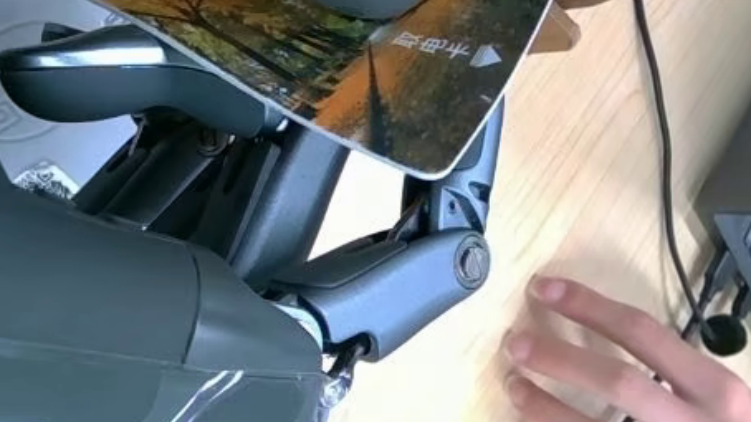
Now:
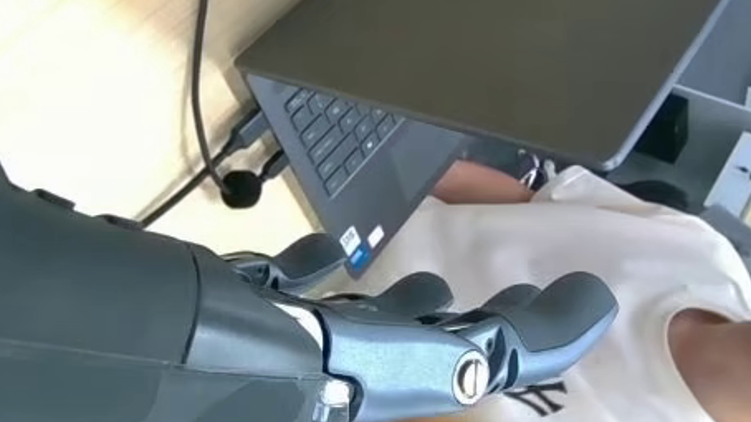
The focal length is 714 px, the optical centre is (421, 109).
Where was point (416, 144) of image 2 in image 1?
out of view
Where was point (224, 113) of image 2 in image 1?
[692, 258]
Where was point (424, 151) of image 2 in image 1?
out of view
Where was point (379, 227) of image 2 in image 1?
out of view
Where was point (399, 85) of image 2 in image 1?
out of view
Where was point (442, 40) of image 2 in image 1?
out of view
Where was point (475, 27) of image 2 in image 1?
out of view
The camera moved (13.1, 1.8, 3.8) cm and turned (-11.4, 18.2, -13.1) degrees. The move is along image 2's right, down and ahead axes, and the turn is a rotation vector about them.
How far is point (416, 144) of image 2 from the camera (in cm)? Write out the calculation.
Same point in image 1: out of view, so can't triangulate
Depth ≈ 62.7 cm
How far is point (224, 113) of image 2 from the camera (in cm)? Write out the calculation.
Same point in image 1: (692, 258)
Lens distortion: small
With the camera's turn undone = (692, 258) rotated by (11.4, -18.2, 13.1) degrees = (430, 137)
Disparity in x = 430 − 224 = 206 px
Pixels from centre = 430 − 421 = 9 px
Depth = (focal length × move right − pixels from centre × move ahead) ÷ disparity = (714 × 13.1 − 9 × 3.8) ÷ 206 = (9353.4 − 34.2) ÷ 206 = 9319.2 ÷ 206 = 45.2 cm
